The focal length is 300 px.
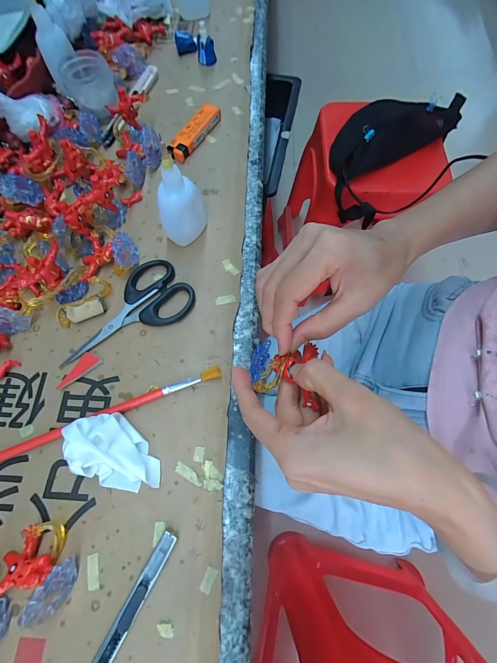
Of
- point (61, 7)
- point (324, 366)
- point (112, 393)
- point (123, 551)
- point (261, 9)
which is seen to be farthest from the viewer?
point (261, 9)

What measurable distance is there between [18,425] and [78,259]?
0.524 feet

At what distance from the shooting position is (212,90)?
38.1 centimetres

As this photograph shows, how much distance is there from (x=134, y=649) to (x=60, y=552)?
0.081 metres

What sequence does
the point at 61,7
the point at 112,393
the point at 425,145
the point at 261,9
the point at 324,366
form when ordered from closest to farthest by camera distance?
the point at 324,366 < the point at 112,393 < the point at 61,7 < the point at 261,9 < the point at 425,145

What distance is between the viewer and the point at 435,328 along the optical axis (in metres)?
0.316

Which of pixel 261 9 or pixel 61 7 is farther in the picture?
pixel 261 9

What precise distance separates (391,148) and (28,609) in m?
0.848

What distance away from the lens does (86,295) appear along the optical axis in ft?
0.946

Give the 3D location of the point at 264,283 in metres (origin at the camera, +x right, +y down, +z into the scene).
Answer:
(0.012, -0.035, 0.224)

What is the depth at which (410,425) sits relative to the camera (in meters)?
0.161

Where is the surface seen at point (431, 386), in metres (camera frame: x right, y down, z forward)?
(0.175, 0.052, 0.289)

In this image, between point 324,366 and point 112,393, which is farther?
point 112,393

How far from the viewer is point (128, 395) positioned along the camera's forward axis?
25.5 cm

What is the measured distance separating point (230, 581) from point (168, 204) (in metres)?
0.296

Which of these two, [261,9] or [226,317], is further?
[261,9]

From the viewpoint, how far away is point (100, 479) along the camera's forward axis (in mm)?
230

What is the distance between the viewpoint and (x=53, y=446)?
243 mm

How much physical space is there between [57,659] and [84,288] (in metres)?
0.273

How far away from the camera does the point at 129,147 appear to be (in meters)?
0.335

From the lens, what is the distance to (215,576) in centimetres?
21.3

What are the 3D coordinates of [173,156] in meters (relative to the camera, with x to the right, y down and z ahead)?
(-0.084, -0.196, 0.339)

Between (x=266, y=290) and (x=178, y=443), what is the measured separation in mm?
140
